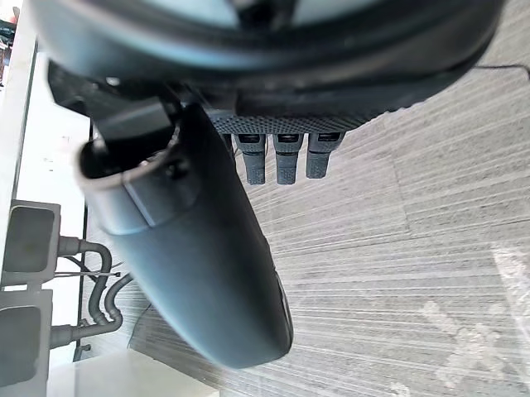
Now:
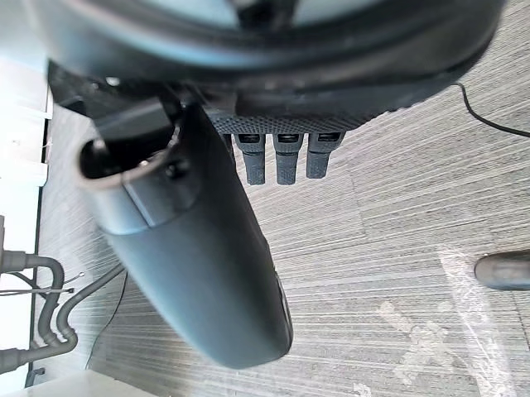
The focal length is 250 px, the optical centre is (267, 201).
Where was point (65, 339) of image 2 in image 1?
[111, 319]
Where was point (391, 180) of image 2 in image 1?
[440, 172]
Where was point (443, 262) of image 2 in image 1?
[497, 261]
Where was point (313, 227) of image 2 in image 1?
[351, 221]
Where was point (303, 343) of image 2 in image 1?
[338, 338]
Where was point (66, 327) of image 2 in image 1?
[113, 307]
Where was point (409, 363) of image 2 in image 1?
[453, 366]
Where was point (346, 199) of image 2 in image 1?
[388, 192]
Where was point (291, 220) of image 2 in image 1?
[328, 213]
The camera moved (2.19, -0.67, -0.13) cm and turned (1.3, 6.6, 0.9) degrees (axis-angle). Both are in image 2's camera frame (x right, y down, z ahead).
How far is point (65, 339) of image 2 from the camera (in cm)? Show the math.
Match in image 1: (111, 319)
Lens distortion: small
Without the rotation = (111, 319) rotated by (-1.3, -6.6, -0.9) degrees = (68, 339)
Parallax in x = 68 − 65 = 3 px, too small to triangulate
Estimated depth ≈ 102.0 cm
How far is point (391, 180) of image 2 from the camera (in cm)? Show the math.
Match in image 1: (440, 172)
Lens distortion: small
Without the rotation = (440, 172) rotated by (-1.3, -6.6, -0.9) degrees = (400, 177)
Parallax in x = 400 − 391 = 9 px, too small to triangulate
Estimated depth ≈ 61.5 cm
